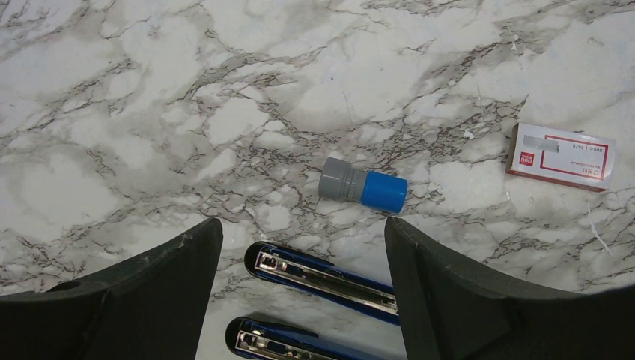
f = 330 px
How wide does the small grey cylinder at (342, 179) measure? roughly 3.2 cm
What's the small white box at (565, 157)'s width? Just about 4.0 cm.
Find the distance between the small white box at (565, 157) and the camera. It's 24.1 cm away.
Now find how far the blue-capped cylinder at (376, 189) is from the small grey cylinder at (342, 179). Close to 2.6 cm.
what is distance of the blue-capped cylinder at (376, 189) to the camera It's 24.0 cm away.
